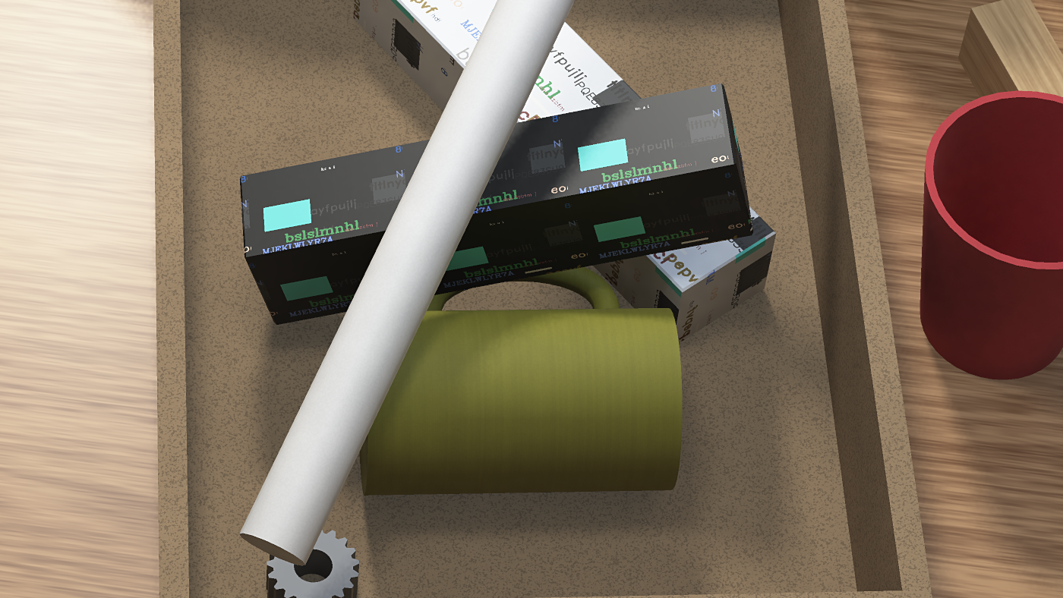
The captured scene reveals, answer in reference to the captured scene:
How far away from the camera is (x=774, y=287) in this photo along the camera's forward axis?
4.675 ft

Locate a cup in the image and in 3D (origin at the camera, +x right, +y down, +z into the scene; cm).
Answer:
(1009, 213), at (18.1, -3.2, 142.1)

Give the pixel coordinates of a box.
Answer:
(525, 206)

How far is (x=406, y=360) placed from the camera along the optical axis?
1314 millimetres

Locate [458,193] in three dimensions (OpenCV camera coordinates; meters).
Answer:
(-0.026, -0.037, 1.304)

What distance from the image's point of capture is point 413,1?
4.740 feet

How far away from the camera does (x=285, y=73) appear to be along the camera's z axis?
1467 mm

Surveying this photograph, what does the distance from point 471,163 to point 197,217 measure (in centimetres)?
15.9

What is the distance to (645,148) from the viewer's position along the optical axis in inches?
52.53

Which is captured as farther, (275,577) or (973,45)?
(973,45)

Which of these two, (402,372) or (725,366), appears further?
(725,366)

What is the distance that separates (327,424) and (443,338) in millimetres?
63

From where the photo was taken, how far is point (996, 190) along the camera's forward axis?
141.2 cm

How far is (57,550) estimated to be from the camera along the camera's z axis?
133.8 centimetres

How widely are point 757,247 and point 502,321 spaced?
0.116 meters

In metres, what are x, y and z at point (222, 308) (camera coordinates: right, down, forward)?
(-0.115, 0.004, 1.401)

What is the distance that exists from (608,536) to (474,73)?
17.6 cm

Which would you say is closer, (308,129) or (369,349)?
(369,349)

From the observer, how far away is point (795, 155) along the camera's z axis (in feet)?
4.799
